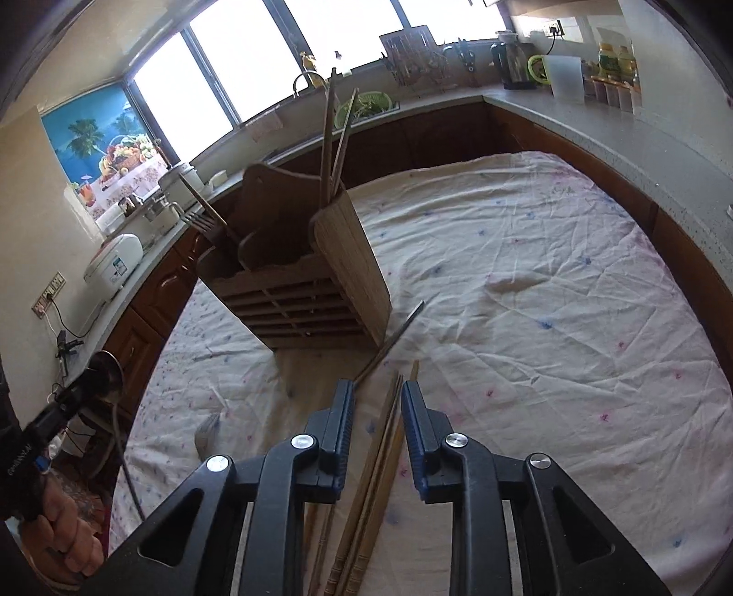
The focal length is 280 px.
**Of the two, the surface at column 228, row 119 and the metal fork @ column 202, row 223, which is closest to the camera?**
The metal fork @ column 202, row 223.

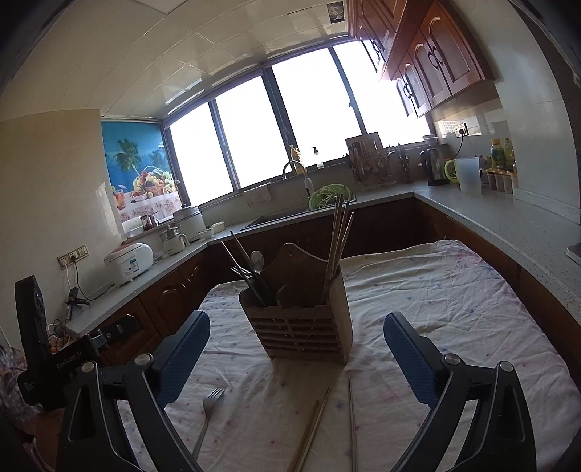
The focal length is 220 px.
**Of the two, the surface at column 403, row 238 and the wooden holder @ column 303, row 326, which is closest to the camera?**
The wooden holder @ column 303, row 326.

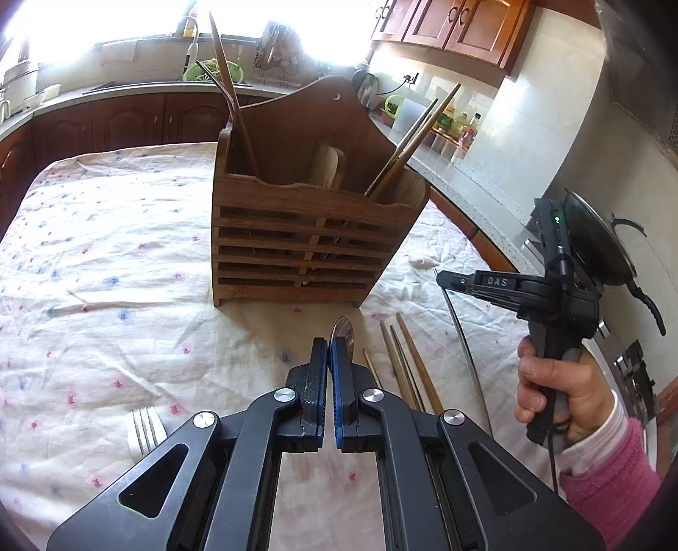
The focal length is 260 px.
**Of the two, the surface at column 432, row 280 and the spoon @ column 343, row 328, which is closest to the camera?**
The spoon @ column 343, row 328.

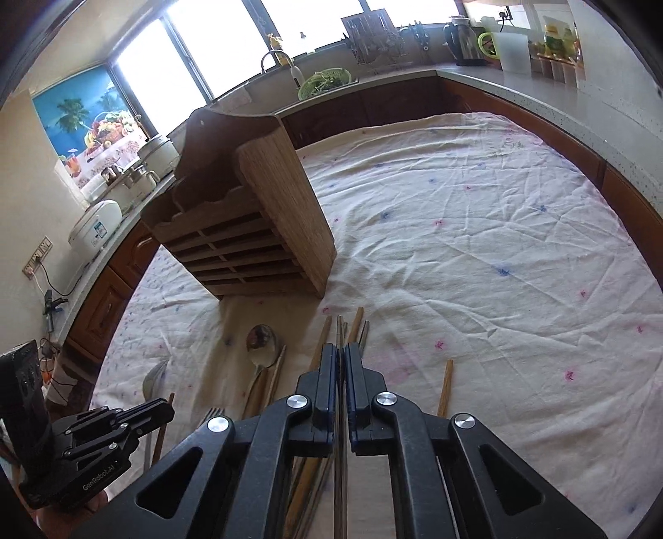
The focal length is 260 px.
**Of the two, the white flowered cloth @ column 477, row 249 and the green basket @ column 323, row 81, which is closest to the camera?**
The white flowered cloth.

